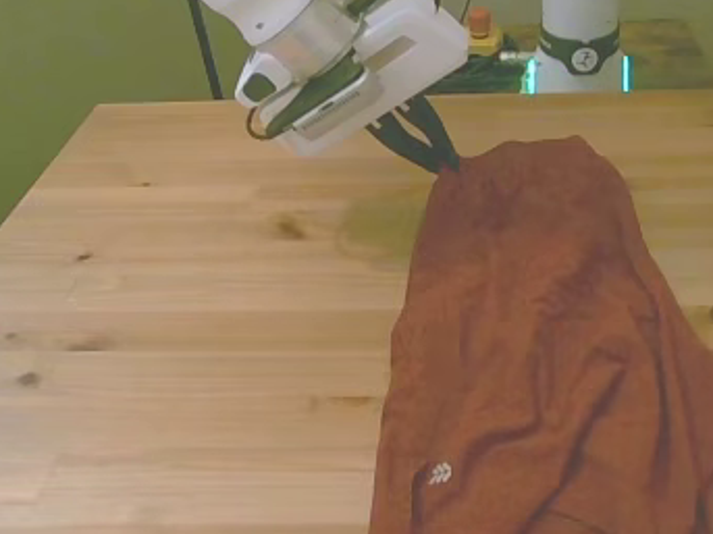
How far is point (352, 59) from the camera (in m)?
0.689
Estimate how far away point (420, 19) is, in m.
0.667
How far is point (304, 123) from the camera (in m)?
0.743
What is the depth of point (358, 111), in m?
0.731
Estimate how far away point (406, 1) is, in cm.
66.8
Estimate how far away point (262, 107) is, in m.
0.721
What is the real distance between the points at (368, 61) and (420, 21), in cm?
6.2
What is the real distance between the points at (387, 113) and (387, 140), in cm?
2.5
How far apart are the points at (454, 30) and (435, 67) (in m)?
0.035
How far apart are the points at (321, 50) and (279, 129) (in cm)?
11.4
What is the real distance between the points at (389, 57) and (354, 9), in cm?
5.0
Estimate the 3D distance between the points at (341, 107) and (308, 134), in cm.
4.6
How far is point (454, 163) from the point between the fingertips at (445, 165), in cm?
1.9
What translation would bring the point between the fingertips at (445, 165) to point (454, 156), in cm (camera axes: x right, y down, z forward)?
0.8, -0.8, -1.7
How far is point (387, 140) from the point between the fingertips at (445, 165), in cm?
6.7
